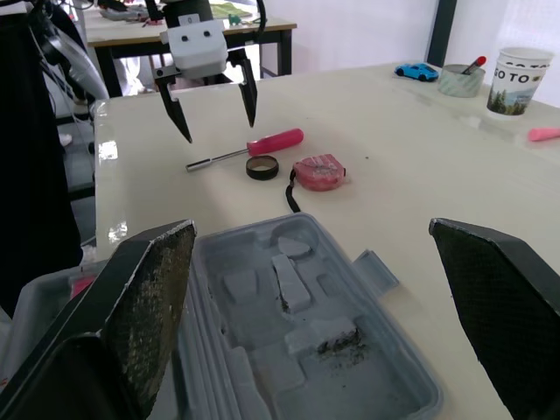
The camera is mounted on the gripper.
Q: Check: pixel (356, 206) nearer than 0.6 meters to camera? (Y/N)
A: Y.
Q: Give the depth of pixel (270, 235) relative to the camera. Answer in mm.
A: 314 millimeters.
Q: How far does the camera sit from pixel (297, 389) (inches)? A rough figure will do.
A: 8 inches.
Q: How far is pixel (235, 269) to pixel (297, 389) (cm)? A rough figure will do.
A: 11 centimeters.
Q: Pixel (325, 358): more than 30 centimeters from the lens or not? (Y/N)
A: N.
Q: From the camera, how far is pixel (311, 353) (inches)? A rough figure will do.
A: 9 inches.
